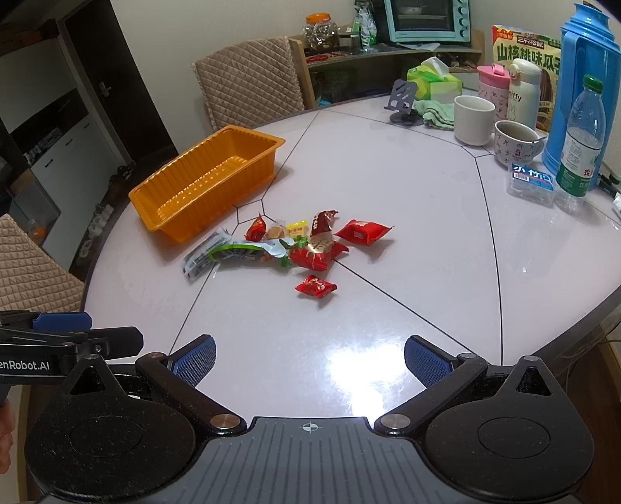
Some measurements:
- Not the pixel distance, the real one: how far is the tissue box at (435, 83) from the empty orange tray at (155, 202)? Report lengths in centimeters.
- About 70.0 cm
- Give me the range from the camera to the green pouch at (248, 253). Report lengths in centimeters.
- About 37.9 cm
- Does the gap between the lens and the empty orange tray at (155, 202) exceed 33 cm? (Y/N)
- Y
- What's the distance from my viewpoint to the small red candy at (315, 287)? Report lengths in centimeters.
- About 32.9 cm
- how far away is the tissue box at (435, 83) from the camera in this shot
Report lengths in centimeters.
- About 55.0 cm
